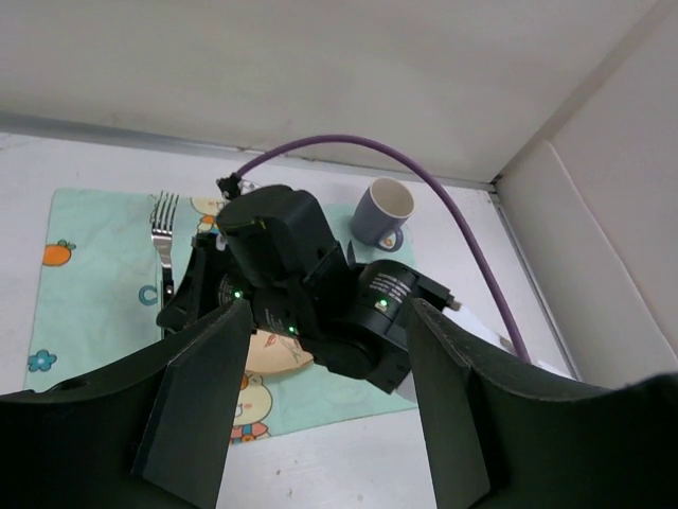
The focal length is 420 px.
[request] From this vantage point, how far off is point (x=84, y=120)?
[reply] Estimated at 62.3 cm.
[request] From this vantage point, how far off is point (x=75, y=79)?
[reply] Estimated at 56.7 cm.
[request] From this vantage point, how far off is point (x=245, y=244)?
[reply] Estimated at 27.7 cm.
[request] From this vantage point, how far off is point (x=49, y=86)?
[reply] Estimated at 56.8 cm.
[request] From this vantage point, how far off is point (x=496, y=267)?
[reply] Estimated at 83.2 cm.
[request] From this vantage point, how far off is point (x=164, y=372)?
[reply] Estimated at 8.2 cm.
